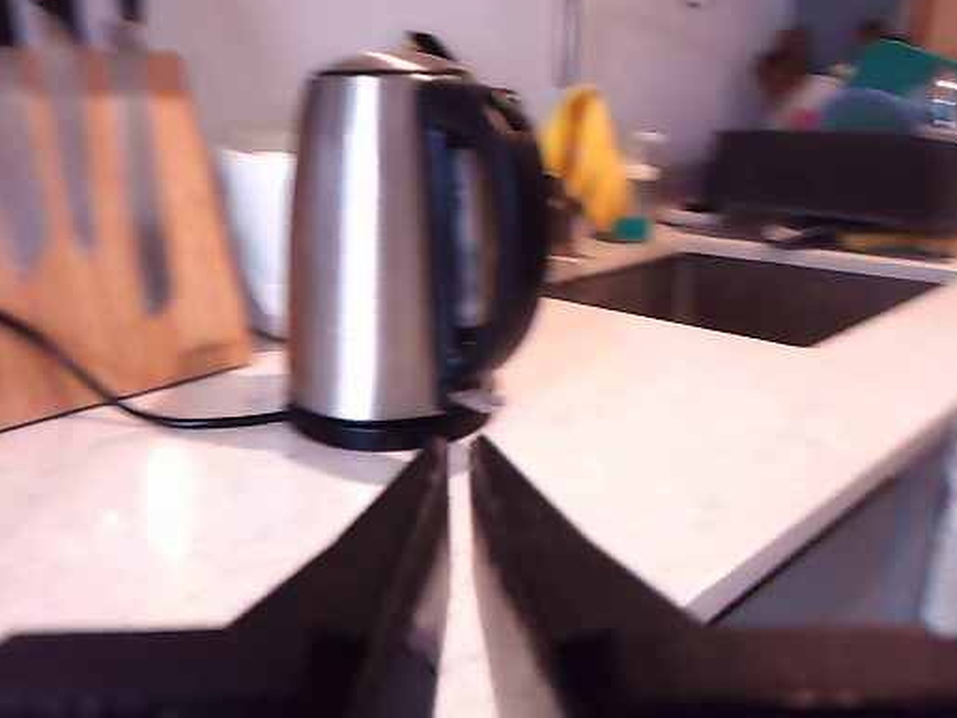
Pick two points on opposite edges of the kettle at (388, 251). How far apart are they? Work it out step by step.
Real size ≈ 16.6 cm
Edge pixels: (290, 251), (546, 251)
Size in the image = 546 - 290 = 256 px
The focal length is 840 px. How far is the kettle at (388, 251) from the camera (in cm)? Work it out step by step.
Distance from the camera = focal length * real size / size in the image = 840 * 16.6 / 256 = 54.5 cm
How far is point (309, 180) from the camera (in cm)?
52.5
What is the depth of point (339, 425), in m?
0.55
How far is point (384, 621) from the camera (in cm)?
8.0
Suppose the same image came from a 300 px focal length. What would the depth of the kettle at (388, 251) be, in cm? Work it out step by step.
Distance from the camera = focal length * real size / size in the image = 300 * 16.6 / 256 = 19.5 cm
